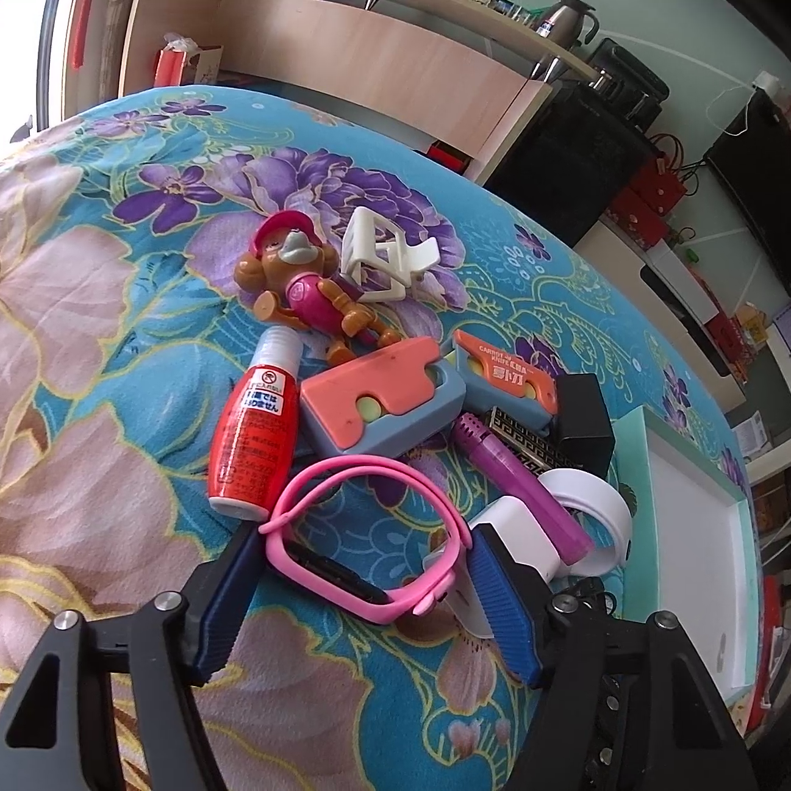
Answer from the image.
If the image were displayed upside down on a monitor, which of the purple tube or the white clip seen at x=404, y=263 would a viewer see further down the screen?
the white clip

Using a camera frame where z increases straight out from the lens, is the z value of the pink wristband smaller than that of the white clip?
yes

